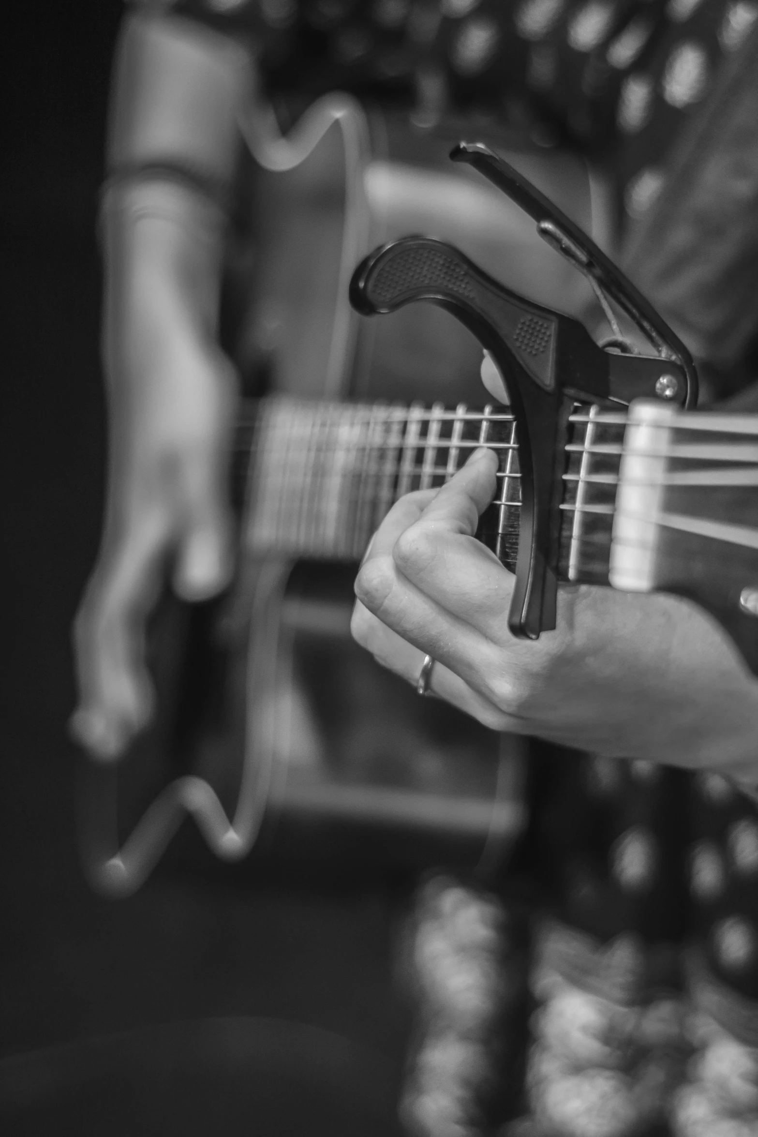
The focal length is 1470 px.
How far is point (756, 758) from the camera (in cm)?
44.9
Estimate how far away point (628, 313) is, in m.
0.404
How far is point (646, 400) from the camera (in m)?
0.402
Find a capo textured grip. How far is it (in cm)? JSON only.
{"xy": [416, 275], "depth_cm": 38.1}
